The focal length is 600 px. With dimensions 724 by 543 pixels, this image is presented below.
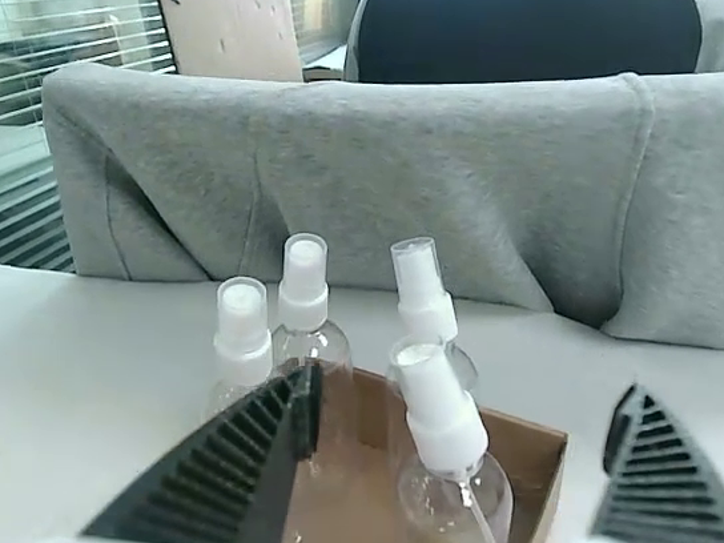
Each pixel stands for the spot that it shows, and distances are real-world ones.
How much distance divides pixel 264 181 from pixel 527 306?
0.240m

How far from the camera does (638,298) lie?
444 millimetres

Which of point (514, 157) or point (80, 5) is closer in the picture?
point (514, 157)

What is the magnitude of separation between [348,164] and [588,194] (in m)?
0.168

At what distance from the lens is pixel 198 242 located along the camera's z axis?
545mm

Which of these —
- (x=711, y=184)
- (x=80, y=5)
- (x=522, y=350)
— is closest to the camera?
(x=711, y=184)

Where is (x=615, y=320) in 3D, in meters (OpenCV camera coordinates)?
(0.195, 0.037, 0.463)

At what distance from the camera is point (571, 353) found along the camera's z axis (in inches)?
18.15

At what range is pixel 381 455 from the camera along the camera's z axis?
0.386m

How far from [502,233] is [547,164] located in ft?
0.214

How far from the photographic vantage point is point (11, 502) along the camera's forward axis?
380 millimetres

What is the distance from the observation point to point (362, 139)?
0.419 m

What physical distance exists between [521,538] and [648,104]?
0.829 ft

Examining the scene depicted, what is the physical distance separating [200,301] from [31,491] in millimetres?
231

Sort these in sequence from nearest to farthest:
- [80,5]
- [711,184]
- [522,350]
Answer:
[711,184] → [522,350] → [80,5]

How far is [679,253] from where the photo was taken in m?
0.407

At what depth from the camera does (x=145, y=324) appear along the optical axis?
21.64 inches

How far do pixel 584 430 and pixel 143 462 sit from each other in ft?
0.965

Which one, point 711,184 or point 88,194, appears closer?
point 711,184

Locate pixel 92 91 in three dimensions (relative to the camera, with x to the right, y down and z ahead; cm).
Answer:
(-18.4, -12.3, 41.4)

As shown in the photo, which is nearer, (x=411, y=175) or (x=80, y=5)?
(x=411, y=175)

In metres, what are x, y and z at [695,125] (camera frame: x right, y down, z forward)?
(0.191, -0.083, 0.347)

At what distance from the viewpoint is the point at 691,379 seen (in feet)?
1.389
